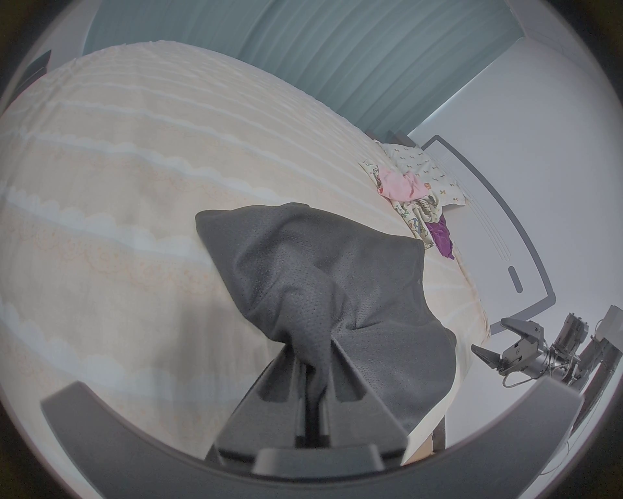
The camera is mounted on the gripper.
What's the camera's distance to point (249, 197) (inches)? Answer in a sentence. The camera sees point (249, 197) at a depth of 5.7 in.
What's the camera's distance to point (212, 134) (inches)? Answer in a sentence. The camera sees point (212, 134) at a depth of 6.1 in.
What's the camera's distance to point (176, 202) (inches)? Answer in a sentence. The camera sees point (176, 202) at a depth of 4.0 in.
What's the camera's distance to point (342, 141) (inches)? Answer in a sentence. The camera sees point (342, 141) at a depth of 18.9 in.
